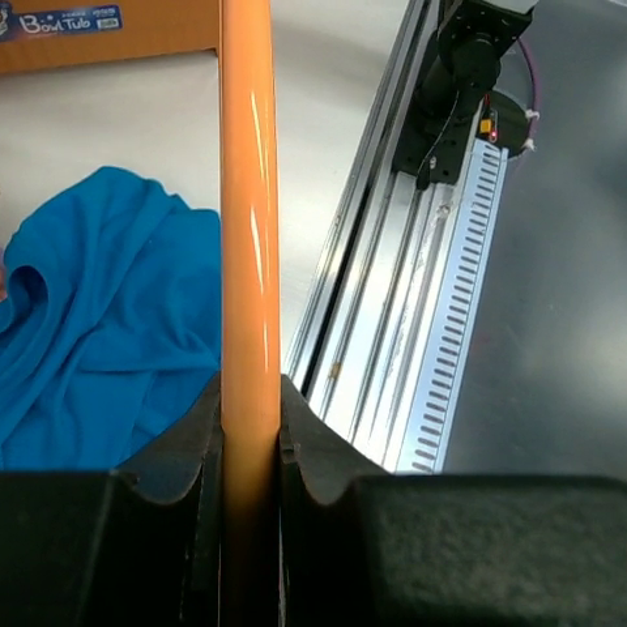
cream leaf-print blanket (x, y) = not in frame
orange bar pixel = (248,196)
